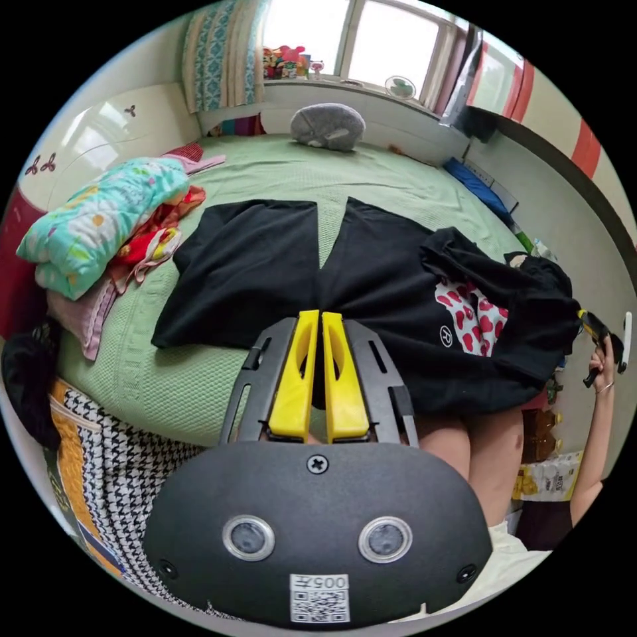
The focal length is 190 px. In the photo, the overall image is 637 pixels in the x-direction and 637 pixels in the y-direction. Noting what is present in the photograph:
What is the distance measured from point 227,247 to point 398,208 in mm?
543

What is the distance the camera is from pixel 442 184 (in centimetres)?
81.5

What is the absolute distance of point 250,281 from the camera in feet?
0.937

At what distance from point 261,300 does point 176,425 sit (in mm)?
267

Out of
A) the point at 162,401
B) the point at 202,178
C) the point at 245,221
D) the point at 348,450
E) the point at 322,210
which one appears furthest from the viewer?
the point at 202,178

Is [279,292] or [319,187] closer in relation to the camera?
[279,292]

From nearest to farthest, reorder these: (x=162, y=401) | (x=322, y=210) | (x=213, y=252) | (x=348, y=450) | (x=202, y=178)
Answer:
(x=348, y=450), (x=162, y=401), (x=213, y=252), (x=322, y=210), (x=202, y=178)

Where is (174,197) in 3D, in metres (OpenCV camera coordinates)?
(-0.409, -0.352, 0.346)

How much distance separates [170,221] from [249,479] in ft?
2.063

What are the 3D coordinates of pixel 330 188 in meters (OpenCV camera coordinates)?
(0.030, -0.449, 0.521)

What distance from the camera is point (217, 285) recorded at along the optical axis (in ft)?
0.921

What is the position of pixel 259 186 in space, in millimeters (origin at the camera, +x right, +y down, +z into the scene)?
(-210, -460, 505)

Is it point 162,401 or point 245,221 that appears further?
point 245,221

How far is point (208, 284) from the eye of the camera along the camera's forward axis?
0.281 meters

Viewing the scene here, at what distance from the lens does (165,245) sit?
33.1 cm

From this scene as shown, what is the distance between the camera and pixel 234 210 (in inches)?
15.08

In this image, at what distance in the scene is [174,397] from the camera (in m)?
0.238

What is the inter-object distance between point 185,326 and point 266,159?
32.67 inches

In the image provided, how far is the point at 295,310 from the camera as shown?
0.295 meters

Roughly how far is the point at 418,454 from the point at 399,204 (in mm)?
721

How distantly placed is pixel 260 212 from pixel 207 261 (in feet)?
0.652

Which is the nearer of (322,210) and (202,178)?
(322,210)

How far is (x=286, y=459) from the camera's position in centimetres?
4.8
